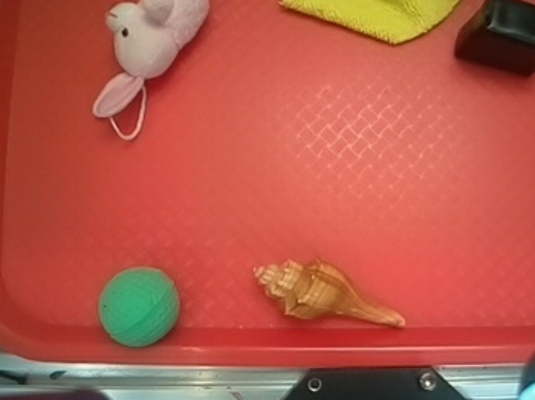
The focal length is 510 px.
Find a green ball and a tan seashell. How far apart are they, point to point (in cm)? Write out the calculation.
Green ball: pixel (139, 303), depth: about 24.5 cm
Tan seashell: pixel (323, 292), depth: about 25.8 cm
Difference in the image plane: about 9.0 cm
Depth difference = 25.8 - 24.5 = 1.3 cm
Distance = sqrt(difference in the image plane^2 + depth difference^2) = sqrt(9.0^2 + 1.3^2) = 9.1 cm
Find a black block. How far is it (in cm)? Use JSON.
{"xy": [514, 35], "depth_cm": 26.2}
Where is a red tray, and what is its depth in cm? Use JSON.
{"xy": [326, 164], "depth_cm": 29.2}
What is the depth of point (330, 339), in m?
0.271
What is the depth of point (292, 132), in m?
0.293
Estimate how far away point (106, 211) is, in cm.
28.8
